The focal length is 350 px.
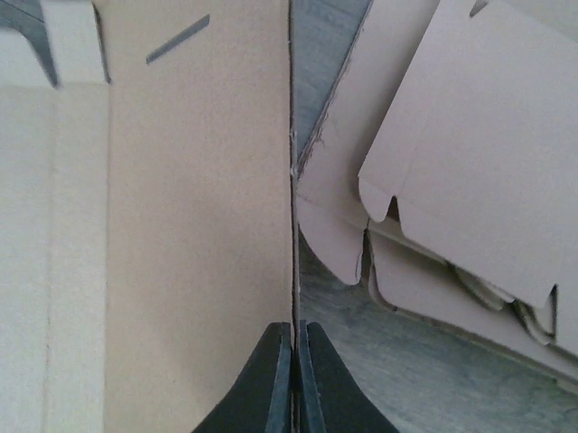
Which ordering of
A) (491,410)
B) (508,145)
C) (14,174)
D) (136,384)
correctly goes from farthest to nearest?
(508,145)
(491,410)
(14,174)
(136,384)

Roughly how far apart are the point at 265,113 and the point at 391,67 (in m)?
0.20

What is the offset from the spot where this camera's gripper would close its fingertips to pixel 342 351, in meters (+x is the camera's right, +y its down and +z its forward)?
(0.035, 0.055, 0.137)

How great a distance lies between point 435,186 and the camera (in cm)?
24.9

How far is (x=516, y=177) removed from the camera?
264mm

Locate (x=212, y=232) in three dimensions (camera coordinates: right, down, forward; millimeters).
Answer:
(-32, 7, 150)

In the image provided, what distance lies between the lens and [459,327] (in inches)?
8.54

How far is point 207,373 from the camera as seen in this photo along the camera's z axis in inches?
5.57

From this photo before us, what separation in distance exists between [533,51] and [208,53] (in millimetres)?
295

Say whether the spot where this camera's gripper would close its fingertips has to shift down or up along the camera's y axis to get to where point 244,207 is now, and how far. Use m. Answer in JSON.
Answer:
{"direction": "up", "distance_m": 0.038}

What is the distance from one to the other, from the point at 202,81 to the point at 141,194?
0.07 metres

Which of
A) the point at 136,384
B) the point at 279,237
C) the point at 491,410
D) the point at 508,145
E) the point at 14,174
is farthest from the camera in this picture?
the point at 508,145

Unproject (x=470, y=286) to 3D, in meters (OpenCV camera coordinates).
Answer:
(0.124, 0.047, 0.237)

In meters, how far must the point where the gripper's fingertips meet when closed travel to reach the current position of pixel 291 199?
0.05

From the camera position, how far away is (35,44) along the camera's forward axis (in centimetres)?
23.4

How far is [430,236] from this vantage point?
23.4 centimetres

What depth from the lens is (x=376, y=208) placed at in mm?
233

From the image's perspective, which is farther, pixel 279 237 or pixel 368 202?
pixel 368 202

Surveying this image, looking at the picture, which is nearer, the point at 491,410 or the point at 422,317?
the point at 422,317

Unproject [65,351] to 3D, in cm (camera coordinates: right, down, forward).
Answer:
(-11.7, 7.2, 18.5)

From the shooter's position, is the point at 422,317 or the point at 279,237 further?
the point at 422,317

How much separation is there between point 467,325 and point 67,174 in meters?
0.26

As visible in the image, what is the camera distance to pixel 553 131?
28.4 cm

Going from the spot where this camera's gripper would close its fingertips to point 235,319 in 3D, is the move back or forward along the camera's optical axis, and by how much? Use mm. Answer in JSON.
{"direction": "forward", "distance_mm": 41}

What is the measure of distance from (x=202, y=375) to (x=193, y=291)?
34mm

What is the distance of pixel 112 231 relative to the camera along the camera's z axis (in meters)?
0.19

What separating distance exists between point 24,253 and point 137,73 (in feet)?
0.39
